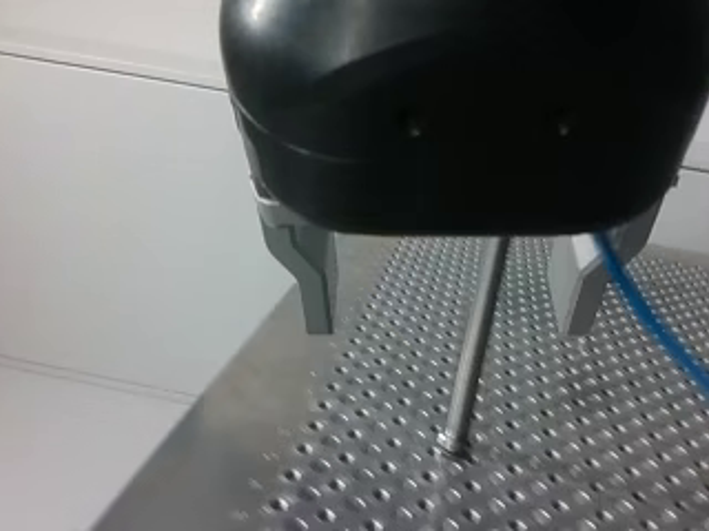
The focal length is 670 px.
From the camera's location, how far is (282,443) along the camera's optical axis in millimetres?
319

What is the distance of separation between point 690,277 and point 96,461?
110.7 centimetres

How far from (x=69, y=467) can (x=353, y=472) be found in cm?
113.7

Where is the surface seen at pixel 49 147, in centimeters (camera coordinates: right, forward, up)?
(-59.3, 137.0, 23.1)

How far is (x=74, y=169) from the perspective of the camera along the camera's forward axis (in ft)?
4.51

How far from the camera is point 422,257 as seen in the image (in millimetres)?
602

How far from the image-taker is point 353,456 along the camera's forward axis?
1.037ft

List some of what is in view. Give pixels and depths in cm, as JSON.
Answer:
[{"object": "post", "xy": [473, 355], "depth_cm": 31.0}]

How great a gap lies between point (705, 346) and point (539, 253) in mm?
199

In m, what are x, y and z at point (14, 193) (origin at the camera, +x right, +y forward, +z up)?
(-0.686, 1.421, 0.145)

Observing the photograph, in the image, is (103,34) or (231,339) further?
(103,34)

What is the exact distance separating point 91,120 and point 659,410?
1216mm

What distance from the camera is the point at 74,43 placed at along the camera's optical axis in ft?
4.79

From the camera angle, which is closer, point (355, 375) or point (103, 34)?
point (355, 375)

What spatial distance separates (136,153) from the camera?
1335 millimetres

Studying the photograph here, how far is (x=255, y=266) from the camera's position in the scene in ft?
4.47

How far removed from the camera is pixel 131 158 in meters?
1.34

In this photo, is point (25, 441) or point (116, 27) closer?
point (25, 441)
